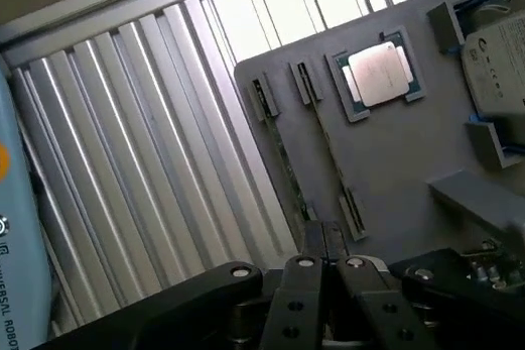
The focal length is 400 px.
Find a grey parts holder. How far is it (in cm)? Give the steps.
Position in the image: (360, 172)
Opposite edges: (273, 182), (473, 112)
Size in pixels = sqrt((473 - 273)^2 + (182 - 112)^2) = 212 px
Real size: about 17.1 cm
Distance = focal length * real size / size in pixels = 400 * 17.1 / 212 = 32.3 cm
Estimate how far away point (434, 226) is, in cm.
32.0
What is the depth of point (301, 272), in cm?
10.4
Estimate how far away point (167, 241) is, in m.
0.33
